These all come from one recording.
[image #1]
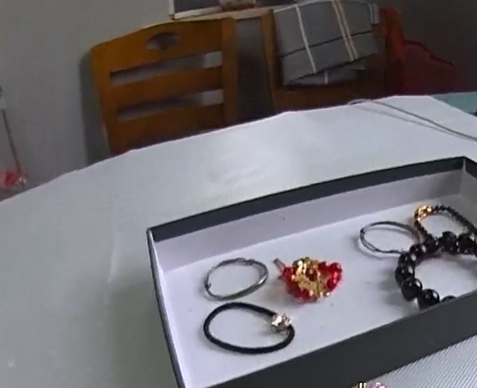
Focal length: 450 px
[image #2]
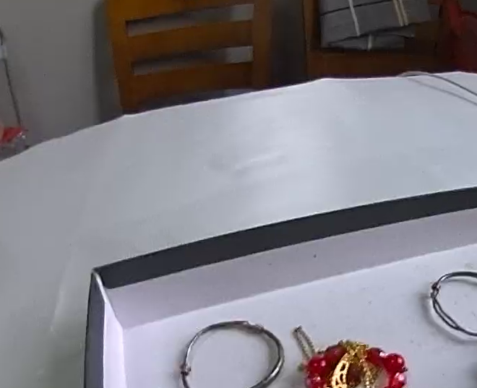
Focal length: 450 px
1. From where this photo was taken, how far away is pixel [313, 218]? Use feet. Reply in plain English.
It's 0.7 feet away.
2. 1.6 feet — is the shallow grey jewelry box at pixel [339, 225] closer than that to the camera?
yes
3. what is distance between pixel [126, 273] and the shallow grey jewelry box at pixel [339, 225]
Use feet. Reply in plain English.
roughly 0.3 feet
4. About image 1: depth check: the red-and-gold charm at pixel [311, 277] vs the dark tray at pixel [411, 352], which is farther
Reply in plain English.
It's the red-and-gold charm.
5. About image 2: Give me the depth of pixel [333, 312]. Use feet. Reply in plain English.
It's 0.7 feet away.
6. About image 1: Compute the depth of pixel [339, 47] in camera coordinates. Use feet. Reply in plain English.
That's 4.0 feet.
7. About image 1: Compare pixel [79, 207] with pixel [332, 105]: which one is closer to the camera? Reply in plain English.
It looks like pixel [79, 207] is nearer.
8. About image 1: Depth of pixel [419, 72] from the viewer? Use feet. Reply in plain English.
Somewhere near 4.0 feet.
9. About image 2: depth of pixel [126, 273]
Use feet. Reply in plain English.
The camera is 0.7 feet from pixel [126, 273].
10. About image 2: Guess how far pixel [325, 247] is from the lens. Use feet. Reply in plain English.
I'd estimate 0.7 feet.
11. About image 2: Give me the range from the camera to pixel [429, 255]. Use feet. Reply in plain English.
Pixel [429, 255] sits about 0.8 feet away.
